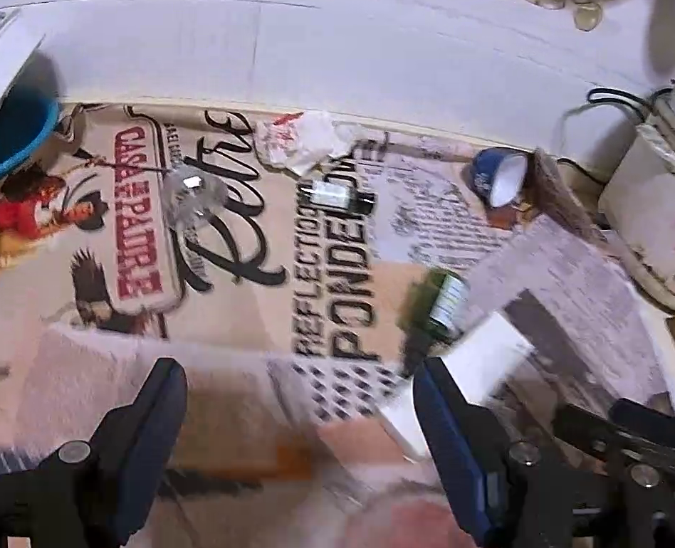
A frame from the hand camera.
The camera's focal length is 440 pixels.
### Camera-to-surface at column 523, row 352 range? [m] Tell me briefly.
The surface at column 523, row 352 sits about 0.358 metres away.

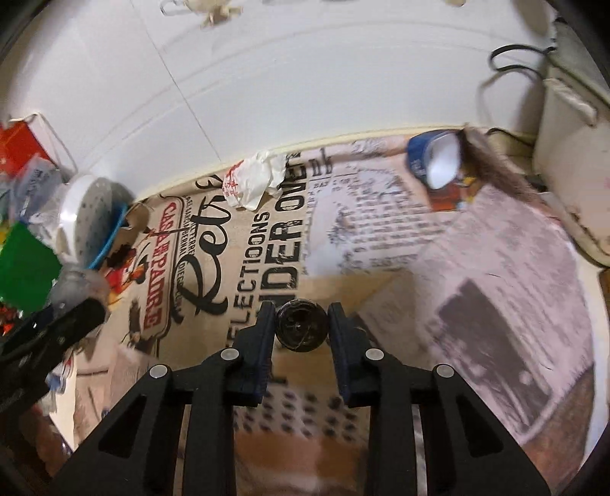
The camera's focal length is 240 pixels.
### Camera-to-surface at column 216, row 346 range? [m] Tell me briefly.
The surface at column 216, row 346 sits about 0.217 metres away.

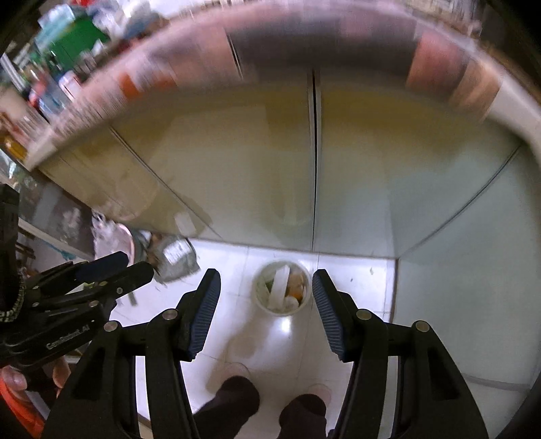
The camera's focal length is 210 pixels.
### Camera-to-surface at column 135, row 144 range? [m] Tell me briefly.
The surface at column 135, row 144 sits about 0.272 metres away.

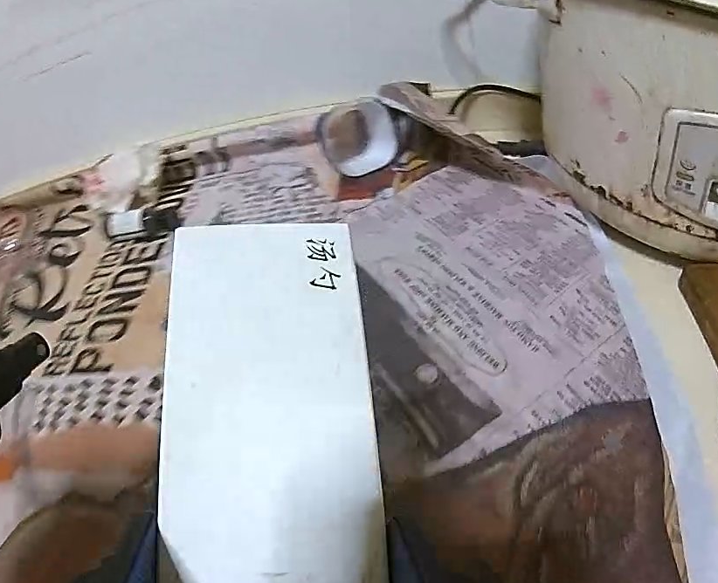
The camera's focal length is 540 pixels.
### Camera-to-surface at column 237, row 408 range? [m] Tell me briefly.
The surface at column 237, row 408 sits about 0.125 metres away.

